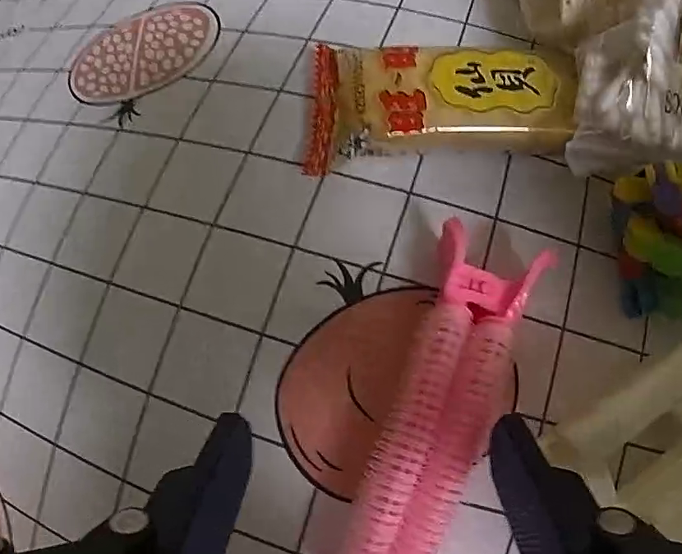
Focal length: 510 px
Give a pixel on a pink clip, and its distance along the optical axis in m. -> (435, 430), 0.118 m
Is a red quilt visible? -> No.
